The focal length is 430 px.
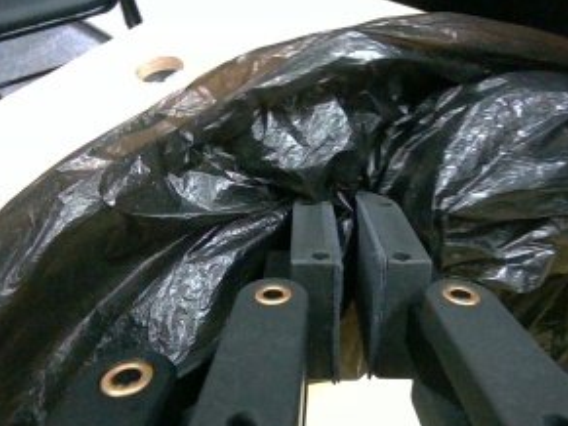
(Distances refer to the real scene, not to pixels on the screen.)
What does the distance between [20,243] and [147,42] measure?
417 mm

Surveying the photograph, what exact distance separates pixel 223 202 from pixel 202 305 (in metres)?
0.025

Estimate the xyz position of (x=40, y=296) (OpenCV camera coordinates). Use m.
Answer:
(-0.054, 0.019, 0.097)

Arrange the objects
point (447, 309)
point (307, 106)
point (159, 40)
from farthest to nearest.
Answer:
point (159, 40) > point (307, 106) > point (447, 309)

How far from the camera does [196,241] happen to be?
102 mm

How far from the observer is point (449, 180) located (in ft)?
0.335

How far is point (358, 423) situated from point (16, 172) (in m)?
0.316

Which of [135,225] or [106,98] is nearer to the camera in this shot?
[135,225]

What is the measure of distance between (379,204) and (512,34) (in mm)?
72

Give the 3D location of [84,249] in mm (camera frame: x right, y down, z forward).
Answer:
(-45, 8, 99)

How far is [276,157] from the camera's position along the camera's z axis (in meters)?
0.105

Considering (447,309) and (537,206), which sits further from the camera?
(537,206)

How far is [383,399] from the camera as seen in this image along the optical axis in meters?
0.221

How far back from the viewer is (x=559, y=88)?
0.377ft

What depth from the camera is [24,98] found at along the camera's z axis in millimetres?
409

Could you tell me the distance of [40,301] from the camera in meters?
0.097

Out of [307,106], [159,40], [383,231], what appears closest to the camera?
[383,231]

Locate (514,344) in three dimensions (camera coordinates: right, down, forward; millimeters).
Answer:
(33, 19, 59)

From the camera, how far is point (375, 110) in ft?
0.373

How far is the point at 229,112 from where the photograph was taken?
107 millimetres

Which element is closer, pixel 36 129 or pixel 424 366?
pixel 424 366

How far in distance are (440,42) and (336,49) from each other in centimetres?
2.9

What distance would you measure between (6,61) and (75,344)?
5.908ft
